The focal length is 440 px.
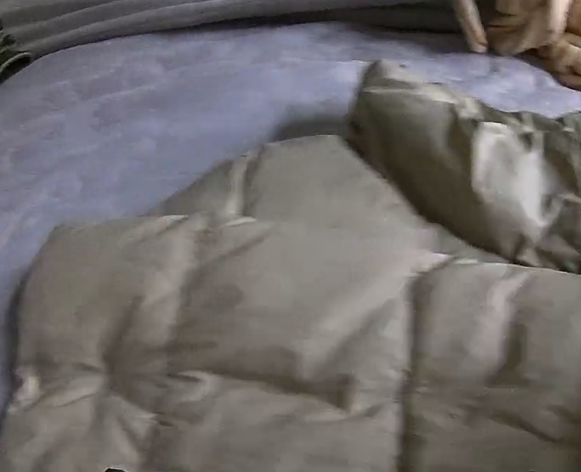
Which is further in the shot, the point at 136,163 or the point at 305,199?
the point at 136,163

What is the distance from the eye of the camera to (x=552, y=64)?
0.41 metres

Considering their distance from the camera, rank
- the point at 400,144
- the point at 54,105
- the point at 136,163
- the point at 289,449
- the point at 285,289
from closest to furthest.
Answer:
the point at 289,449 < the point at 285,289 < the point at 400,144 < the point at 136,163 < the point at 54,105

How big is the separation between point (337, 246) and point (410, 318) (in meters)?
0.04

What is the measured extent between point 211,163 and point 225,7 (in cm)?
26.2

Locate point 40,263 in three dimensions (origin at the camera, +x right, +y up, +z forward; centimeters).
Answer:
(-12.6, -0.7, 19.5)

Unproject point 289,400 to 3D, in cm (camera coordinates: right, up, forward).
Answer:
(-0.1, -5.9, 14.9)

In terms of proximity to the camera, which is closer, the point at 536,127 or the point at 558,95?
the point at 536,127

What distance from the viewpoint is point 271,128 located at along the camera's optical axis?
1.027 ft

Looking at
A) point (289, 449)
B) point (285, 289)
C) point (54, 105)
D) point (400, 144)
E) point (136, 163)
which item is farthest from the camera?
point (54, 105)

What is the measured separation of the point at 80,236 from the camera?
0.650 feet

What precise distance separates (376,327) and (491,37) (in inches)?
15.84

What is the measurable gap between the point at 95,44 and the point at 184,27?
115mm

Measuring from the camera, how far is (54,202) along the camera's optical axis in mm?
277

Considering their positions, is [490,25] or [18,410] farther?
[490,25]

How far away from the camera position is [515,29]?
378 millimetres

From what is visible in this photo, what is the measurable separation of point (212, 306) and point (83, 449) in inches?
3.17

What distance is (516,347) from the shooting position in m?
0.15

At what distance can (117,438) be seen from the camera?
0.481 ft

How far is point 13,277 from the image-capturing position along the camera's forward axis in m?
0.23

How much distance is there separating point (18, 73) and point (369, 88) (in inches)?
18.78

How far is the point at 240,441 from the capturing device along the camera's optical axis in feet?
0.46

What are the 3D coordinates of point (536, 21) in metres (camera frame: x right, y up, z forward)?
(0.231, 0.232, 0.349)
